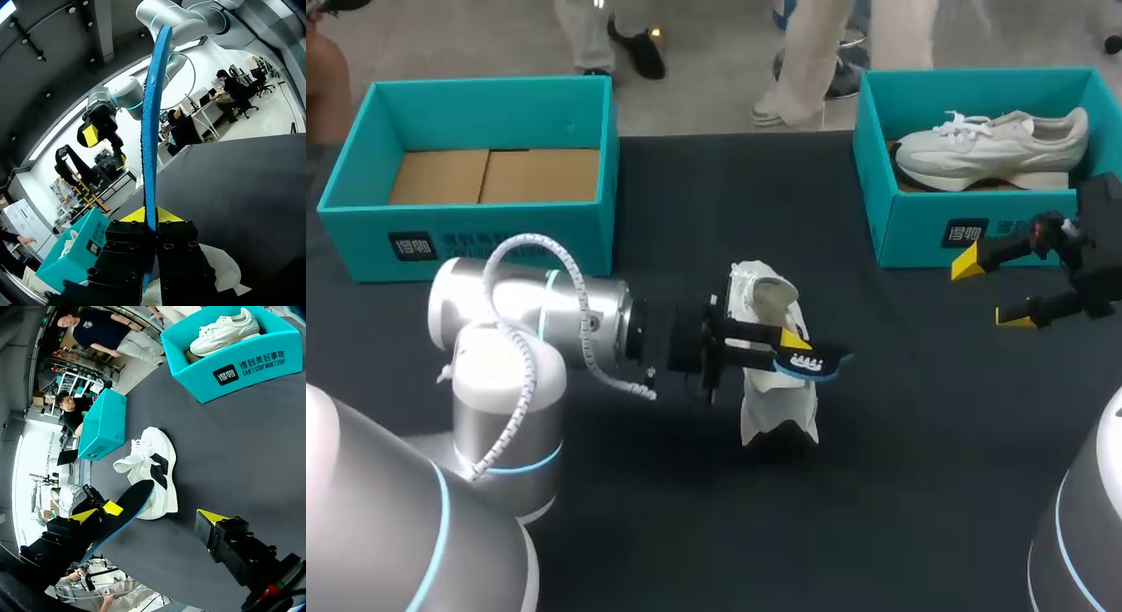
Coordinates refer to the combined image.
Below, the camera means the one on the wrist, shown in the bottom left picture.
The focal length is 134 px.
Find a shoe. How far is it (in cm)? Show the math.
Pixel: (164, 459)
Edge pixels: (134, 439), (172, 514)
Apparent size = sqrt((172 - 134)^2 + (514 - 439)^2) = 84 px
True size ≈ 25.3 cm
Depth = focal length * true size / apparent size = 134 * 25.3 / 84 = 40.4 cm
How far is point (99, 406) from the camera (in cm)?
74.5
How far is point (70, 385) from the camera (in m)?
2.698
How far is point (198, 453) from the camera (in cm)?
33.9
